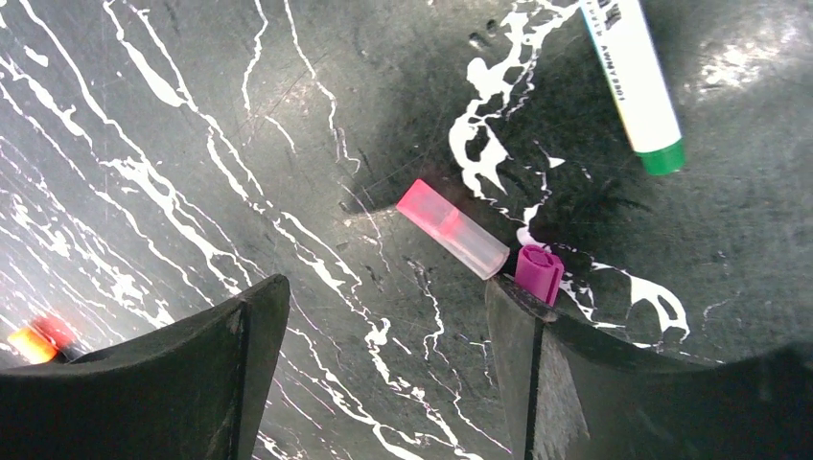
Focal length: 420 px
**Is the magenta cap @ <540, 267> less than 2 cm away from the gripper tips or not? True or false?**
False.

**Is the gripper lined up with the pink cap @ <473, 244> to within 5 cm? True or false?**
True.

